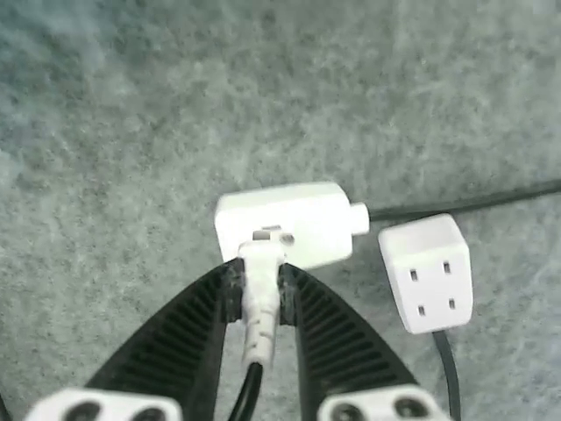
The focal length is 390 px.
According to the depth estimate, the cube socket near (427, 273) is 0.148 m from the camera.
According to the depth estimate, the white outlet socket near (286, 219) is 0.144 m from the camera.
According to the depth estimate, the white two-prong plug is 0.116 m from the camera.
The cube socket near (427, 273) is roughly 0.030 m across.
